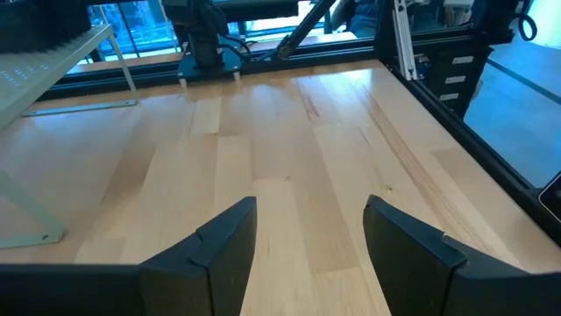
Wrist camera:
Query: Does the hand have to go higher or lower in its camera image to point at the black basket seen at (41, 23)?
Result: Up.
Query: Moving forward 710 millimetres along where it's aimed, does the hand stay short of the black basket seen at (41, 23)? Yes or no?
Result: No.
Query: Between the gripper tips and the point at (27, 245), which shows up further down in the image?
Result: The point at (27, 245).
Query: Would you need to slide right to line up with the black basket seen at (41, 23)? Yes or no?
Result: No.
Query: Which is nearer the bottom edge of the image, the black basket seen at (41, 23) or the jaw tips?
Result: The jaw tips.
